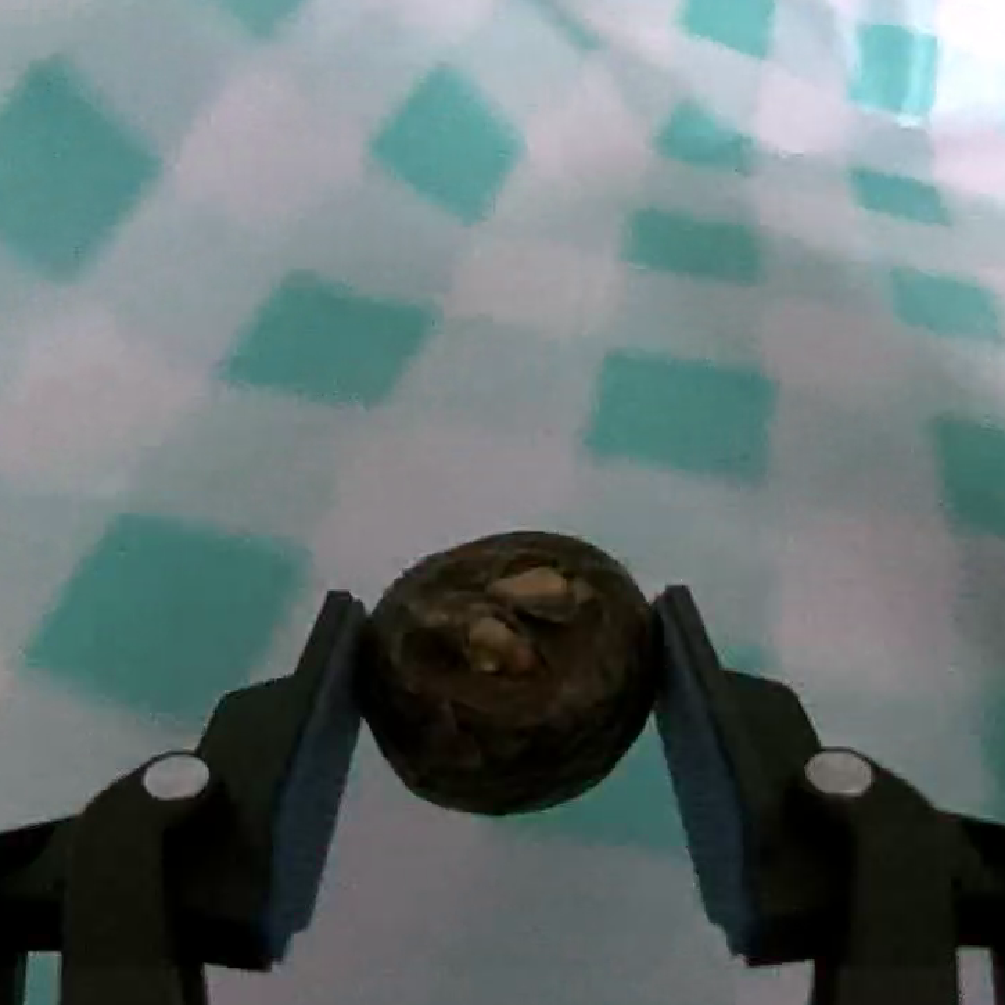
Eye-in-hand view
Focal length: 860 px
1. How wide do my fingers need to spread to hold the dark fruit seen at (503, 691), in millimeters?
37
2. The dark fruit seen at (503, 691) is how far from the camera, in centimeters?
10.2
